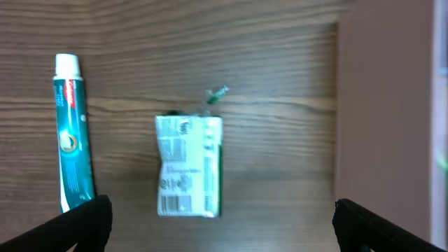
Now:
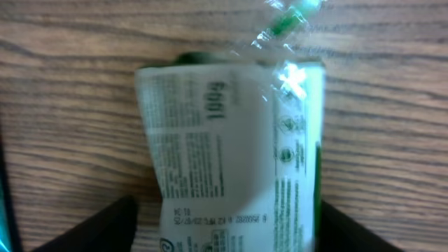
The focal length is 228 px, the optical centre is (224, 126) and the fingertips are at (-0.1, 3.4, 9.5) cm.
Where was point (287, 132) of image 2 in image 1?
[208, 139]
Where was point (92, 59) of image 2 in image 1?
[134, 111]
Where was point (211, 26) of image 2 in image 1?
[186, 96]
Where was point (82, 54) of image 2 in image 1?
[130, 109]
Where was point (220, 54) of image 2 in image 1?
[187, 111]
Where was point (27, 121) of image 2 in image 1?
[104, 140]
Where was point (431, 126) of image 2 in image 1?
[279, 129]
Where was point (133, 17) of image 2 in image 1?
[153, 93]
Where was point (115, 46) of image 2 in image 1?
[144, 105]
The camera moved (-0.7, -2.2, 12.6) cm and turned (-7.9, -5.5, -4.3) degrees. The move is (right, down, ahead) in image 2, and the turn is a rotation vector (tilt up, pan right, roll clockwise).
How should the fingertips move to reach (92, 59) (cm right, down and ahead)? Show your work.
In image 1: (134, 111)
Lens distortion: small
Without the rotation = (134, 111) rotated by (7.9, 5.5, 4.3) degrees = (159, 74)
Shift in x = 159 - 92 = 67 px
Pixels from centre = 159 - 224 = -65 px
Depth = (focal length * move right - pixels from centre * move ahead) / shift = (228 * (-0.7) - (-65) * 12.6) / 67 = (-159.6 - (-819)) / 67 = 659.4 / 67 = 9.8 cm
Right of the camera = (x - centre x) * depth / focal length = (92 - 224) * 9.8 / 228 = -5.7 cm
Down from the camera = (y - centre y) * depth / focal length = (59 - 126) * 9.8 / 228 = -2.9 cm
Offset = (right, down, depth) - fingertips = (-5.7, -2.9, 9.8) - (-0.1, 3.4, 9.5) = (-5.6, -6.3, 0.3) cm
Between the fingers? no
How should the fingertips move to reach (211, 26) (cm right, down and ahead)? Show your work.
In image 1: (186, 96)
Lens distortion: small
Without the rotation = (186, 96) rotated by (7.9, 5.5, 4.3) degrees = (211, 62)
Shift in y = 62 - 26 = 36 px
Pixels from centre = 62 - 126 = -64 px
Depth = (focal length * move down - pixels from centre * move ahead) / shift = (228 * (-2.2) - (-64) * 12.6) / 36 = (-501.6 - (-806.4)) / 36 = 304.8 / 36 = 8.5 cm
Right of the camera = (x - centre x) * depth / focal length = (211 - 224) * 8.5 / 228 = -0.5 cm
Down from the camera = (y - centre y) * depth / focal length = (26 - 126) * 8.5 / 228 = -3.7 cm
Offset = (right, down, depth) - fingertips = (-0.5, -3.7, 8.5) - (-0.1, 3.4, 9.5) = (-0.4, -7.1, -1.0) cm
Between the fingers? no
